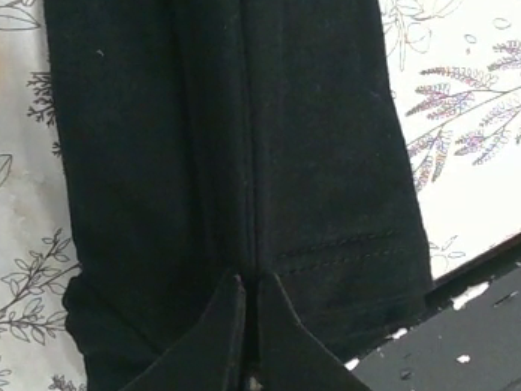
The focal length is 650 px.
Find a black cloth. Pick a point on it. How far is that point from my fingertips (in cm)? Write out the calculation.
Where the fingertips would meet: pixel (255, 287), depth ≈ 14.9 cm
Black cloth: pixel (237, 170), depth ≈ 15.7 cm
Ahead = object depth - fingertip depth = 15.7 - 14.9 = 0.8 cm
Right of the fingertips ≈ -0.5 cm
Down from the fingertips ≈ -2.8 cm
Distance = sqrt(ahead^2 + right^2 + down^2) = sqrt(0.8^2 + (-0.5)^2 + (-2.8)^2) = 3.0 cm
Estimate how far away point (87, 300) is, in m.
0.173
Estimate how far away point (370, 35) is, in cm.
19.0
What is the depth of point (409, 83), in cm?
20.0
